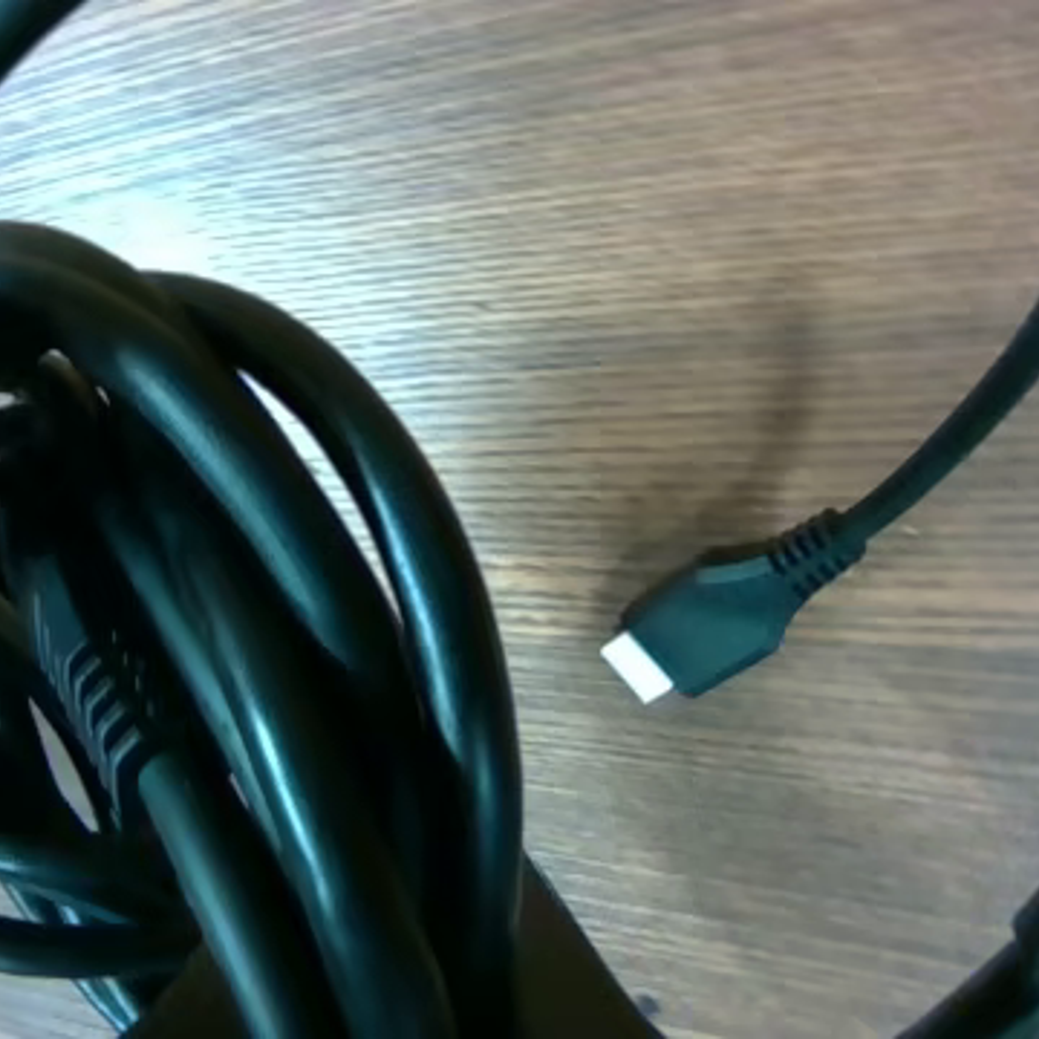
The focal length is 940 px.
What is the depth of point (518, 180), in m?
0.181
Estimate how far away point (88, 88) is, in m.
0.217
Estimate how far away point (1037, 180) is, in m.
0.148
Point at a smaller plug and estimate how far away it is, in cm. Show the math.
Position in the image: (699, 630)
Edges: (704, 555), (770, 654)
Apparent size = √((770 - 704)² + (654 - 555)²) = 119 px
Physical size ≈ 2.1 cm
Distance from the camera = focal length · physical size / apparent size = 940 · 2.1 / 119 = 16.6 cm
